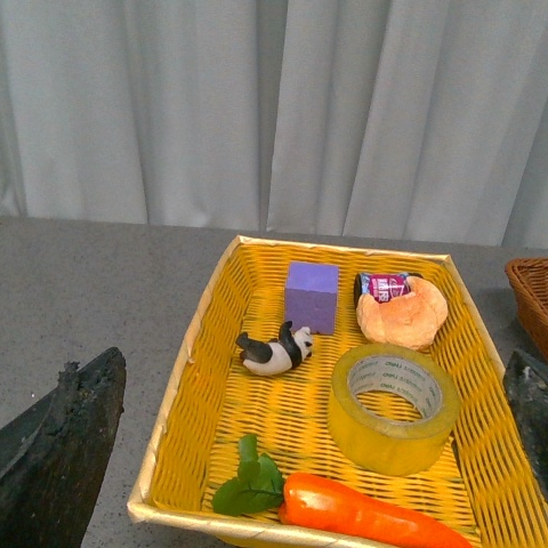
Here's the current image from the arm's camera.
Width of the tape please. 0.099 meters
In this picture, how far from the camera is the yellow woven tray at (483, 493)? 0.353 meters
how far is it the yellow woven tray at (483, 493) to the tape at (392, 448) 0.080 meters
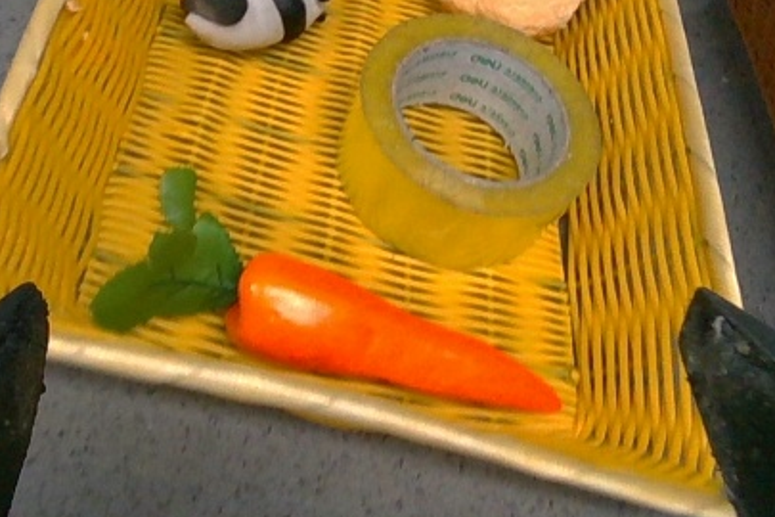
In this picture, how far from the camera is the yellow woven tray? 0.337 meters
how far is it the yellow woven tray at (111, 100) to the tape at (435, 211) 0.148 meters
